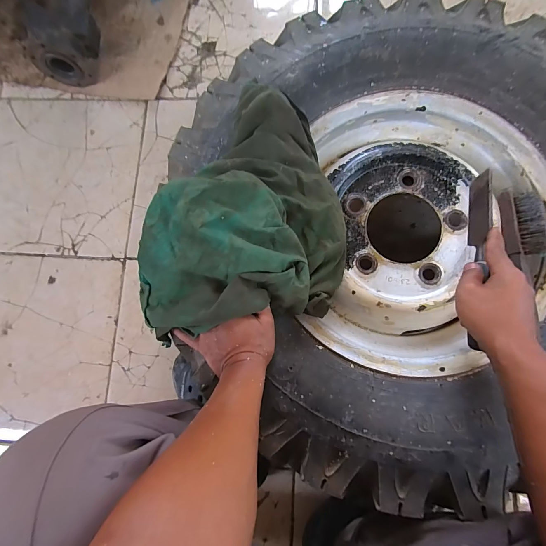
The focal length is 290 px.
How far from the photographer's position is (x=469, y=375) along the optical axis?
1.284ft

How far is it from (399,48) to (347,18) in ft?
0.34

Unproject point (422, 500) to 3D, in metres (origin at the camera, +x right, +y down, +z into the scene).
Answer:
(0.189, 0.287, 0.365)

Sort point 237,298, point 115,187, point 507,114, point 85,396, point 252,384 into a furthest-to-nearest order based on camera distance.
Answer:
point 115,187 → point 85,396 → point 507,114 → point 237,298 → point 252,384

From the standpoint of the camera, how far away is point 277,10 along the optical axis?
71.9 centimetres

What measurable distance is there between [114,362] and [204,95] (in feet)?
1.81

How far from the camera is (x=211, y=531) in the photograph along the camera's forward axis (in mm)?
171

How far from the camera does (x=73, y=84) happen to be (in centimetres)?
72.2

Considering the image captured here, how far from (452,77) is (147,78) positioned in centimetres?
66.9

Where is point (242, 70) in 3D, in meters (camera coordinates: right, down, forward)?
(-0.050, -0.337, 0.480)

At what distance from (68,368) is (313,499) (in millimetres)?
574

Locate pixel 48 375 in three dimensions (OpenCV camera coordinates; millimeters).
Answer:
(-487, 222, 625)

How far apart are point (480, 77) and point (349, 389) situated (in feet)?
1.66

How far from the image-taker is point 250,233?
1.210ft

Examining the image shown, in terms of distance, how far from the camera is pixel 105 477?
18.1 cm

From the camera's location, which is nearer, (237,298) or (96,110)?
(237,298)

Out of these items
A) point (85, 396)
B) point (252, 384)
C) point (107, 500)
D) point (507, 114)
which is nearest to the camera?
point (107, 500)

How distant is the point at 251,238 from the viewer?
1.219 feet

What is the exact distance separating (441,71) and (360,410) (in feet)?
1.72

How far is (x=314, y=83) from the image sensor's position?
45.3 centimetres

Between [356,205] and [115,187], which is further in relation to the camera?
[115,187]

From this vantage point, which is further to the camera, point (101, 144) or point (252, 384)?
point (101, 144)

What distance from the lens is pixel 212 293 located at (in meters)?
0.36
